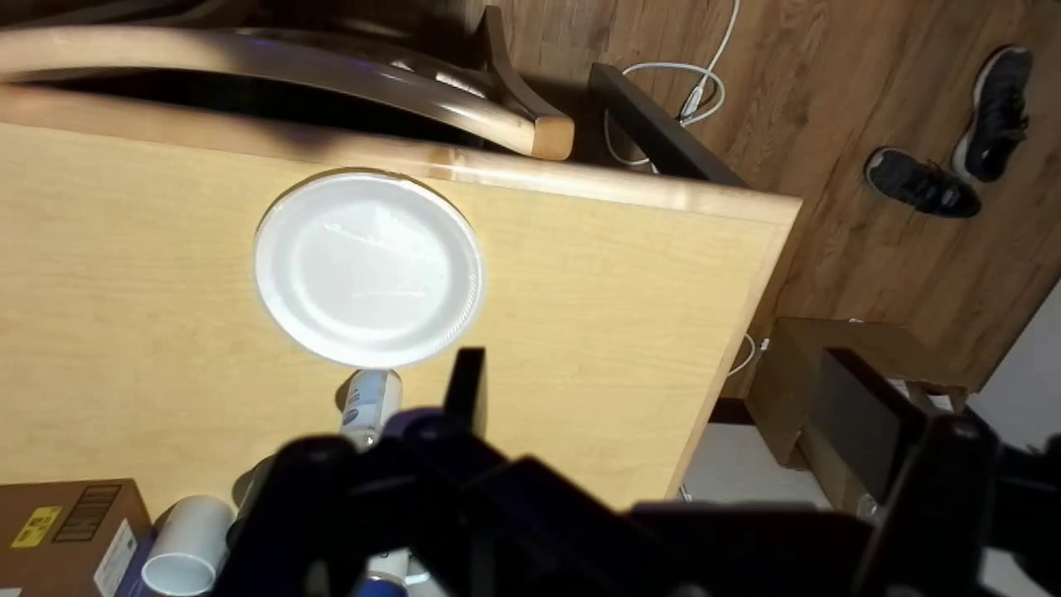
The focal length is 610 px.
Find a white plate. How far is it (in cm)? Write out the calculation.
Pixel: (370, 280)
Opposite edges: (254, 270), (482, 270)
Size in the image = 482 - 254 = 228 px
True size ≈ 21.9 cm
Depth = focal length * true size / size in the image = 610 * 21.9 / 228 = 58.6 cm
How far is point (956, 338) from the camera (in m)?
1.883
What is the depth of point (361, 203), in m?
0.571
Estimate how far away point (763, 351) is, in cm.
181.5
